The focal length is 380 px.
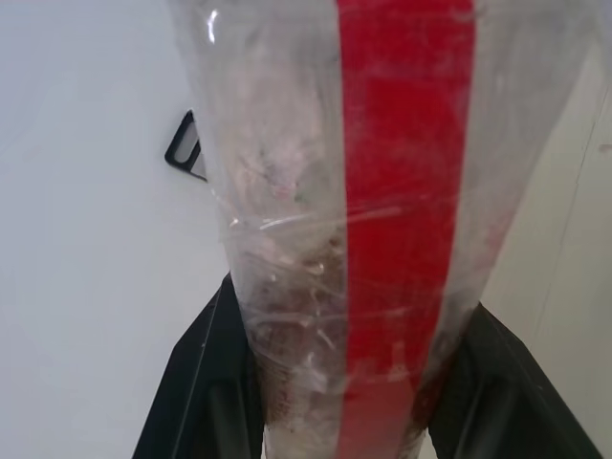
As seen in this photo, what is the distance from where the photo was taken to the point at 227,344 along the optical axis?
2.51 inches

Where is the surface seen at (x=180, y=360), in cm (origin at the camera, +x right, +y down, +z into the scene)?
(-2.1, 2.2, 6.3)

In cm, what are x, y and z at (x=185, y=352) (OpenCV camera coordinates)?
(-2.0, 2.1, 6.4)

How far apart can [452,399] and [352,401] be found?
18 mm

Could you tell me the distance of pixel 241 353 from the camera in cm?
6.3

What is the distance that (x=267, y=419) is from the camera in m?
0.07

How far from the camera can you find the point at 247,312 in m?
0.06

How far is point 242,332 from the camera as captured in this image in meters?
0.07

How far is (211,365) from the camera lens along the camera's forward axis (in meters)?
0.06

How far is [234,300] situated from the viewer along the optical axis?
65 millimetres

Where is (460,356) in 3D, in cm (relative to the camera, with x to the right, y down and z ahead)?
(2.7, 2.2, 6.5)

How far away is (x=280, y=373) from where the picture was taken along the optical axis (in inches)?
2.51

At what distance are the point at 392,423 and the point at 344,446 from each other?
1.0 cm

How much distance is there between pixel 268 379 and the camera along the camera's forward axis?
0.07 meters
